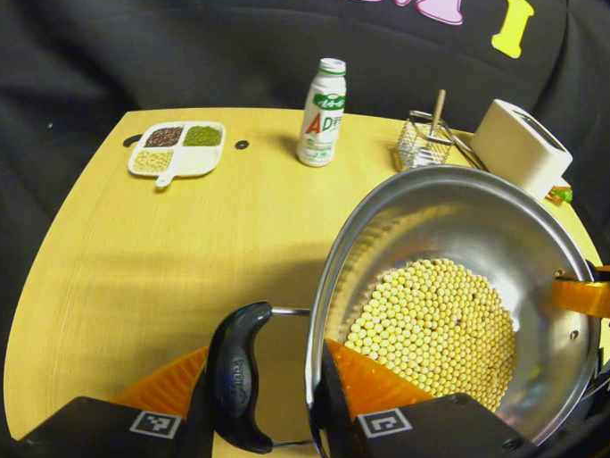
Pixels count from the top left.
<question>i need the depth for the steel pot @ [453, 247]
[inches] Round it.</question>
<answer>9in from the camera.</answer>
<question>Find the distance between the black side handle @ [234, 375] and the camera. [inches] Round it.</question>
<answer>Somewhere near 4in.</answer>
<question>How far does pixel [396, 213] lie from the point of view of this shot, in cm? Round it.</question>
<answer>It's 19cm away.</answer>
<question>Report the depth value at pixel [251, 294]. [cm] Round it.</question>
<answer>Somewhere near 31cm.</answer>
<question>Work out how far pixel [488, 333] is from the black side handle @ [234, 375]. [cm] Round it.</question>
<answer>roughly 22cm</answer>
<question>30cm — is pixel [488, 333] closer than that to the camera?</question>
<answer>Yes.</answer>
